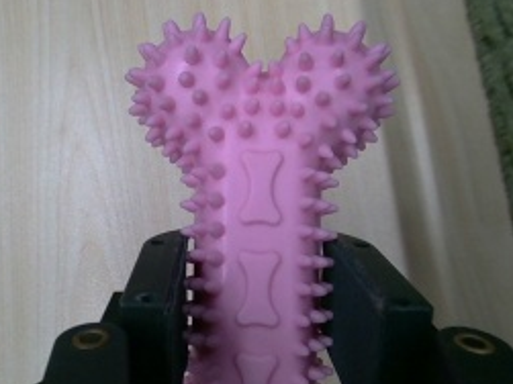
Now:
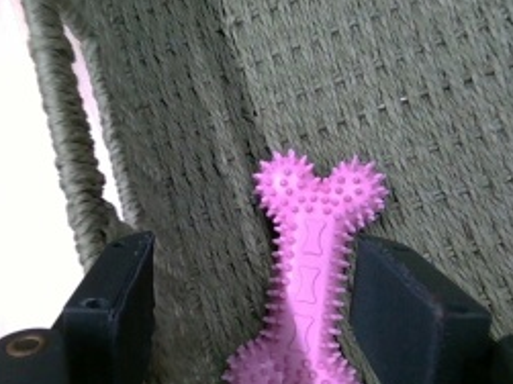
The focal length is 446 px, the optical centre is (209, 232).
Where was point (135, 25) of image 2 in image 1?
out of view
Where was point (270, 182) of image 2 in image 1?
moved
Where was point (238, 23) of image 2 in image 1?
out of view
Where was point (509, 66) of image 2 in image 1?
out of view
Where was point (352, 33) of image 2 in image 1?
out of view
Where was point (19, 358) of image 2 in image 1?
on the gripper
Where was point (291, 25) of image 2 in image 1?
out of view
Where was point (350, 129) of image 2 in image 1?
out of view
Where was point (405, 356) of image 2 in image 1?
on the gripper
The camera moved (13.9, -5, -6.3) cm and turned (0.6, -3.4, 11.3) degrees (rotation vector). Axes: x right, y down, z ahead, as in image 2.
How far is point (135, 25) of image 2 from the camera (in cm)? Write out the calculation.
Match in image 1: out of view, so can't triangulate
Depth ≈ 24.8 cm
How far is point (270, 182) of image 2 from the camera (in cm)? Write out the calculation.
Match in image 1: it moved, so can't triangulate
Depth ≈ 19.8 cm
